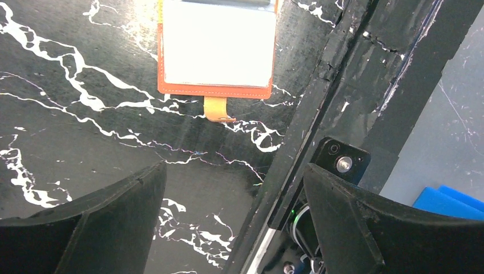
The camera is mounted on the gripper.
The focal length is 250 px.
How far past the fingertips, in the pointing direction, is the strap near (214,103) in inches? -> 3.8 inches
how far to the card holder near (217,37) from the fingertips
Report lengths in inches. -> 4.8 inches
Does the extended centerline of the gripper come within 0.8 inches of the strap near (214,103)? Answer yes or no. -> No
